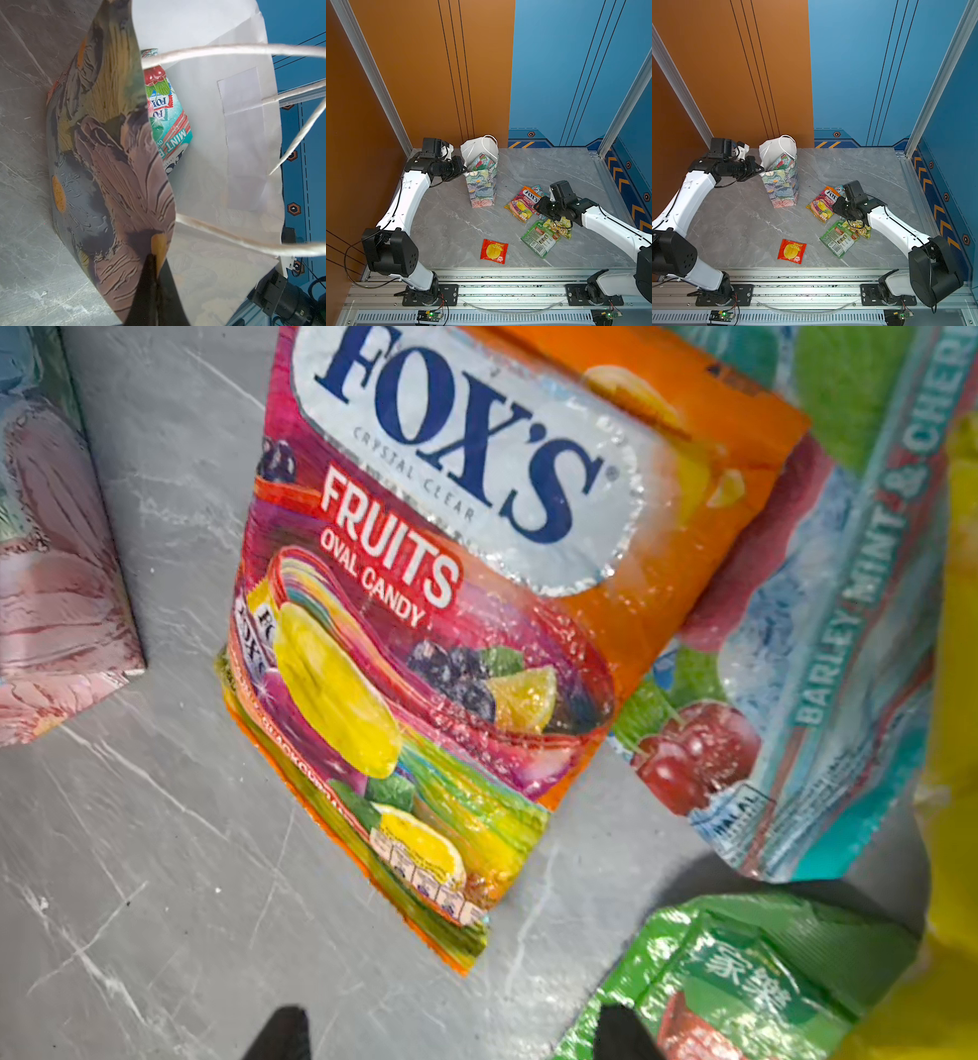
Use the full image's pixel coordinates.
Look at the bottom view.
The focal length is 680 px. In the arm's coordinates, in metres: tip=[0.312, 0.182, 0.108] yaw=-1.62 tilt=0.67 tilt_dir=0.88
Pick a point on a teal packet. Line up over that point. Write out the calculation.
Teal packet: pixel (867, 431)
Going straight down, the gripper lands at: (656, 840)
Error right in the image ≈ 0.044 m
Error up in the image ≈ 0.085 m
Image right, in the arm's axes = (cos(yaw), sin(yaw)) = (cos(-1.62), sin(-1.62)) = (-0.049, -0.999)
Image up, in the arm's axes = (-sin(yaw), cos(yaw)) = (0.999, -0.049)
Move = error right × image right + error up × image up = 0.044 × (-0.049, -0.999) + 0.085 × (0.999, -0.049) = (0.083, -0.048) m
New position = tip + move = (0.312, 0.182) + (0.083, -0.048) = (0.395, 0.134) m
Distance to move = √(0.083² + (-0.048)²) = 0.096 m
Already lined up (within 0.02 m)? 0.096 ≥ 0.02, so no
